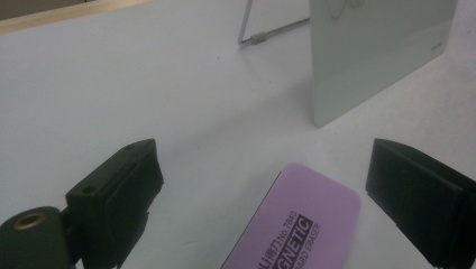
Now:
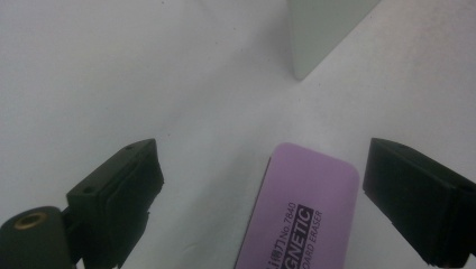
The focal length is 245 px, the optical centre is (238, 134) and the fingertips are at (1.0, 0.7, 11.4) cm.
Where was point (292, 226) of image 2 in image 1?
[290, 231]
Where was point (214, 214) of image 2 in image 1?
[219, 220]
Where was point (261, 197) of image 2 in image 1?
[265, 202]
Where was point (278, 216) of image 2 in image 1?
[279, 220]
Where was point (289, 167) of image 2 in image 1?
[295, 182]
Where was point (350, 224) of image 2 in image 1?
[348, 243]
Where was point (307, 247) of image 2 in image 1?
[301, 253]
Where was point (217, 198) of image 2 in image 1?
[225, 207]
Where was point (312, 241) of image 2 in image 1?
[307, 249]
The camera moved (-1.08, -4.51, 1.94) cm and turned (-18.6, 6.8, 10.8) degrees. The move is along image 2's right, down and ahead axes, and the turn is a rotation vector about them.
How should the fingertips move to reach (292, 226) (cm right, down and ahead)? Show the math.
Match in image 1: (290, 231)
Lens distortion: small
Without the rotation = (290, 231) rotated by (18.6, -6.8, -10.8) degrees = (266, 139)
Shift in y = 139 − 226 = -87 px
Pixels from centre = 139 − 134 = 5 px
Depth = (focal length × move down − pixels from centre × move ahead) ÷ shift = (245 × (-4.51) − 5 × 1.94) ÷ (-87) = (-1104.95 − 9.7) ÷ (-87) = -1114.65 ÷ (-87) = 12.8 cm
Right of the camera = (x − centre x) × depth ÷ focal length = (292 − 238) × 12.8 ÷ 245 = 2.8 cm
Down from the camera = (y − centre y) × depth ÷ focal length = (226 − 134) × 12.8 ÷ 245 = 4.8 cm
From the fingertips = (right, down, depth) − fingertips = (2.8, 4.8, 12.8) − (1.0, 0.7, 11.4) = (1.8, 4.1, 1.4) cm
Would the fingertips close on that exact spot? no
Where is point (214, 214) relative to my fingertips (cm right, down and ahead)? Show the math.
Match in image 1: (219, 220)
Lens distortion: small
Without the rotation = (219, 220) rotated by (18.6, -6.8, -10.8) degrees = (200, 143)
Shift in y = 143 − 214 = -71 px
Pixels from centre = 143 − 134 = 9 px
Depth = (focal length × move down − pixels from centre × move ahead) ÷ shift = (245 × (-4.51) − 9 × 1.94) ÷ (-71) = (-1104.95 − 17.46) ÷ (-71) = -1122.41 ÷ (-71) = 15.8 cm
Right of the camera = (x − centre x) × depth ÷ focal length = (214 − 238) × 15.8 ÷ 245 = -1.5 cm
Down from the camera = (y − centre y) × depth ÷ focal length = (214 − 134) × 15.8 ÷ 245 = 5.2 cm
From the fingertips = (right, down, depth) − fingertips = (-1.5, 5.2, 15.8) − (1.0, 0.7, 11.4) = (-2.5, 4.5, 4.4) cm
Would the fingertips close on that exact spot? no
